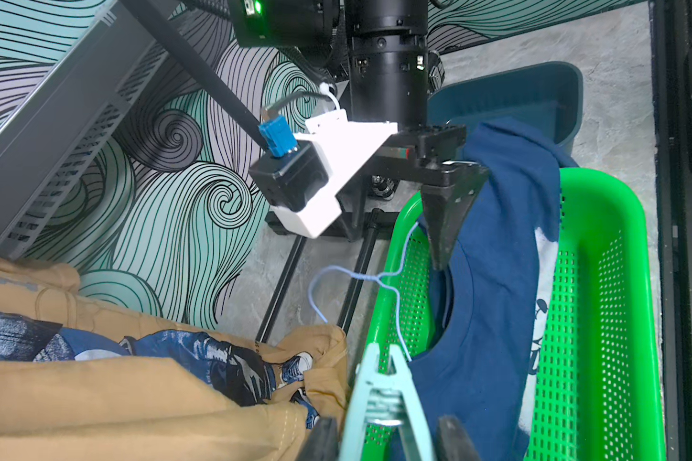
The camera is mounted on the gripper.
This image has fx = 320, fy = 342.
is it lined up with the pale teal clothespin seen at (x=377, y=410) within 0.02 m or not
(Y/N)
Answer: Y
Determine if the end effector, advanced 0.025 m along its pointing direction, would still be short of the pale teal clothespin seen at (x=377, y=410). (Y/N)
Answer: N
